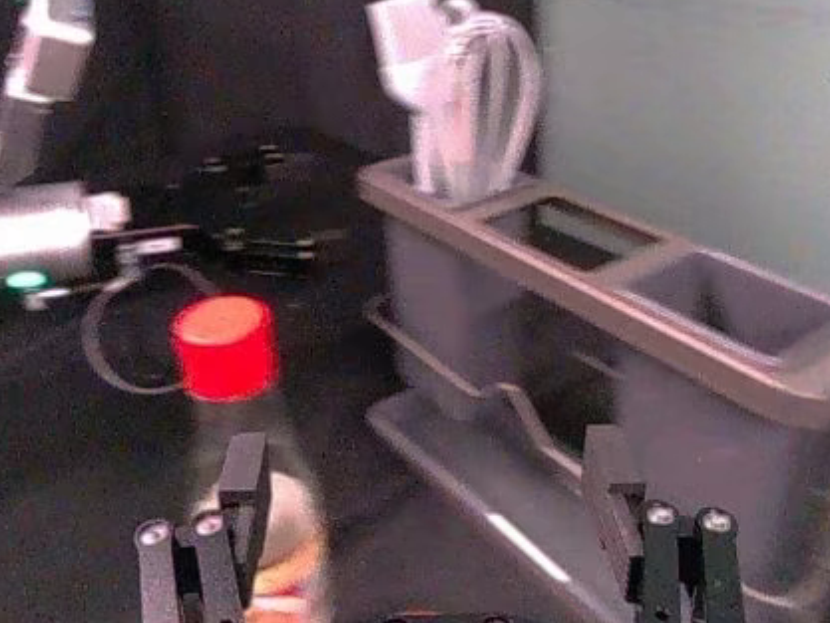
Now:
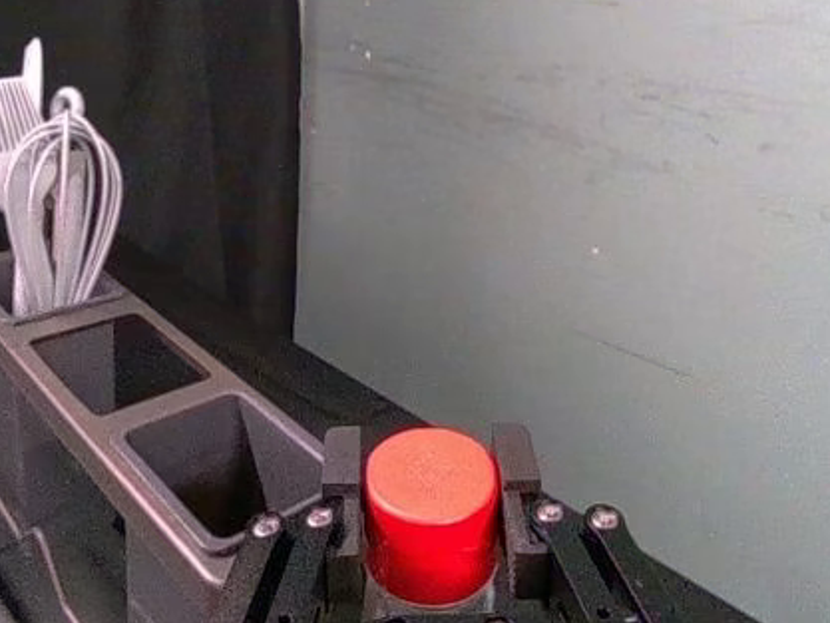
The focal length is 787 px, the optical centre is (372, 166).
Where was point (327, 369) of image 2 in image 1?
hidden
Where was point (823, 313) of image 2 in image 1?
out of view
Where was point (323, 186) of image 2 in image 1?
[564, 101]
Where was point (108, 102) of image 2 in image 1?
[356, 38]
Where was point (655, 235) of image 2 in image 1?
out of view
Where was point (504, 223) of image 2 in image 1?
[777, 119]
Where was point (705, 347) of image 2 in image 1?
out of view
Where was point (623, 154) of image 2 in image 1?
out of view
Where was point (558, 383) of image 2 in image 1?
out of view
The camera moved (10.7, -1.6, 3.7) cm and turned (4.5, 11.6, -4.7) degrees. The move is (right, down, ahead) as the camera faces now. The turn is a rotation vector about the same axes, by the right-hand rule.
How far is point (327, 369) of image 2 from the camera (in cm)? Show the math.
Match in image 1: hidden, so can't triangulate
Depth by eye ≈ 58.9 cm
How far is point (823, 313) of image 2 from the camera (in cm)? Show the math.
Match in image 1: out of view, so can't triangulate
Depth by eye ≈ 63.3 cm
